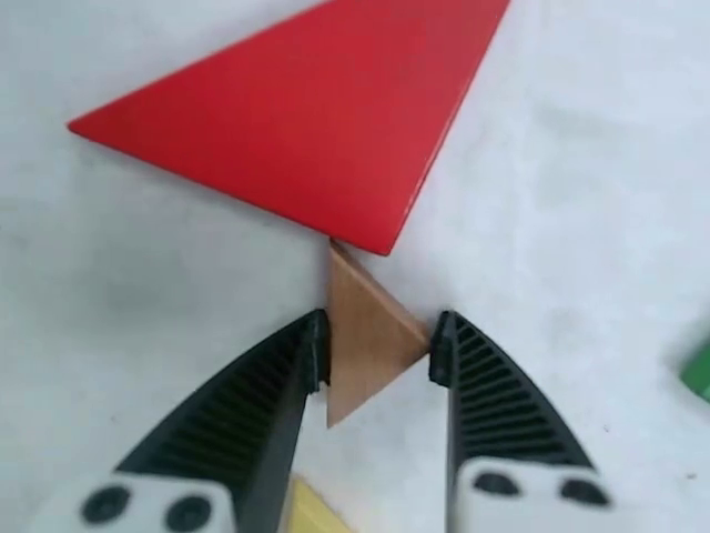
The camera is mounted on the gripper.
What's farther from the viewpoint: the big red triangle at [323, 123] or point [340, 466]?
I think point [340, 466].
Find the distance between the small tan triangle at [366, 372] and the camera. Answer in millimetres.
The small tan triangle at [366, 372] sits about 122 mm away.
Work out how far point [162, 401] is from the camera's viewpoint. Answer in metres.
Its depth is about 0.137 m.
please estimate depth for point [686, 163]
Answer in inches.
It's 4.2 in away.
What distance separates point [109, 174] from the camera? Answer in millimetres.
Depth: 113 mm.
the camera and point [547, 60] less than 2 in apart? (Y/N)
N
